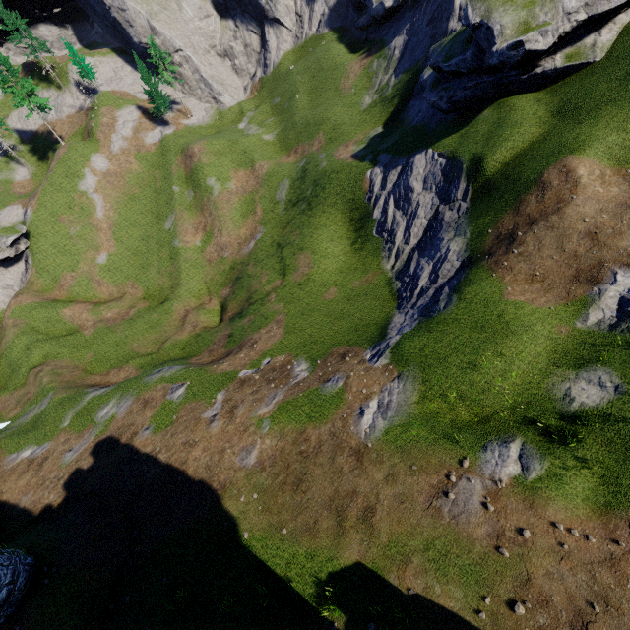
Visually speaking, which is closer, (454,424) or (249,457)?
(454,424)

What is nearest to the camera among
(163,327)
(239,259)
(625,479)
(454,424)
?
(625,479)

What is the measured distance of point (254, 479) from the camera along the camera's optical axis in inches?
722

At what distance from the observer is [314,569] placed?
46.2ft

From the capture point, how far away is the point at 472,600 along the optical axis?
1131 cm

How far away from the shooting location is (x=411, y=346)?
812 inches

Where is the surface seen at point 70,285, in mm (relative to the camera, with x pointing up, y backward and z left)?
(4255, -46156, 35843)

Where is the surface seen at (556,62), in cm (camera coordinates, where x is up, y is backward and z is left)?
(1935, -2414, -1852)

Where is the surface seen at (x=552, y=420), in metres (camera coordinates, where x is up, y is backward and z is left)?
(-4.94, -14.70, -11.10)

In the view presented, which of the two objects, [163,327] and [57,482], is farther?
[163,327]

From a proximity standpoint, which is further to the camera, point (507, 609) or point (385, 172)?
point (385, 172)

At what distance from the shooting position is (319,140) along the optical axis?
4694 centimetres

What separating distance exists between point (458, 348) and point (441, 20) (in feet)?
135

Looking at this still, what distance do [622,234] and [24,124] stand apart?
89.2 m

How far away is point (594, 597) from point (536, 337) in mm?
10965

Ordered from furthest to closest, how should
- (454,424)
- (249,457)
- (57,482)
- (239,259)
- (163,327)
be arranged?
(239,259) > (163,327) > (57,482) > (249,457) > (454,424)

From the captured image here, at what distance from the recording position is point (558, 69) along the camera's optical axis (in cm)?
2427

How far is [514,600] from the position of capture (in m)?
10.9

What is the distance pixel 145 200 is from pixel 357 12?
157 feet

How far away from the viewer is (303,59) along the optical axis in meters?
56.2

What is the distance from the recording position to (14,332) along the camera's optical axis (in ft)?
129

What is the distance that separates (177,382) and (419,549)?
21713 mm

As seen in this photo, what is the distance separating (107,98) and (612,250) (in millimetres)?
77275
